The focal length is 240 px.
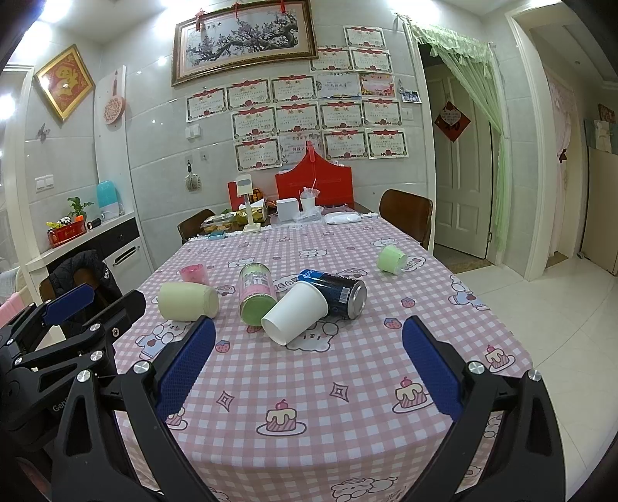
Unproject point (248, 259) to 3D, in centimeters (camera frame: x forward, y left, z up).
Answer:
(68.5, 17.3, -2.4)

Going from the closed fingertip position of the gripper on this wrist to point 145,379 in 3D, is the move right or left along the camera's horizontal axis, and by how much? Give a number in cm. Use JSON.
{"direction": "left", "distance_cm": 5.7}

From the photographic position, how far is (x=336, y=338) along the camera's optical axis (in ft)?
1.135

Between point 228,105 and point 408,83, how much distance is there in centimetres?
119.5

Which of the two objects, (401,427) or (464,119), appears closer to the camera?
(401,427)

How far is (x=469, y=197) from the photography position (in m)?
1.915

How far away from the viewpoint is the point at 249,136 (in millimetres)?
1306

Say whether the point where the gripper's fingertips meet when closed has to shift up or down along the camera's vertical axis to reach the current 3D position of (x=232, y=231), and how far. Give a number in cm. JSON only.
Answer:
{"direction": "up", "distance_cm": 12.4}

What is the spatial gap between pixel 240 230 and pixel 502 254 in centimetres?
228.5

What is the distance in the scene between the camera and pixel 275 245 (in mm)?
774

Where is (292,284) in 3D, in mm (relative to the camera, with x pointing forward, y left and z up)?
(524, 34, -73)

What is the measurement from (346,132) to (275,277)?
116.0cm

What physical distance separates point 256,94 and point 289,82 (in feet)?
0.698

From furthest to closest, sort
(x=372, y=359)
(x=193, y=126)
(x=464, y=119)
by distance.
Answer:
(x=464, y=119) → (x=193, y=126) → (x=372, y=359)

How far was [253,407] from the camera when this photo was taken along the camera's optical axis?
23.8 cm

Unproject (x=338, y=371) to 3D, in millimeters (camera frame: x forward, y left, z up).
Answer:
(284, -40, -158)

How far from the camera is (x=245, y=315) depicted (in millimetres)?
371

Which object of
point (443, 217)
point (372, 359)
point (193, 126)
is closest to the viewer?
point (372, 359)

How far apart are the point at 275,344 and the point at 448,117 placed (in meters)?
2.511

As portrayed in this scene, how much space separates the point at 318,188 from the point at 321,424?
116.1 cm

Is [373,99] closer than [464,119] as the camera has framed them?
Yes

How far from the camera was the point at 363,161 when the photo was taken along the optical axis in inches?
55.57

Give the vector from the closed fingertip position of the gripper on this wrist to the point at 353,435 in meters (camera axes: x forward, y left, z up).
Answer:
(0.062, -0.046, -0.156)

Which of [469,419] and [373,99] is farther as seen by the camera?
[373,99]

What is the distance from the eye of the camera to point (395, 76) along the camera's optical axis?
3.951 feet

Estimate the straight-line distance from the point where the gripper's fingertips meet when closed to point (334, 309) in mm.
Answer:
251

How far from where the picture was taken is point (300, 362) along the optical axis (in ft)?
1.008
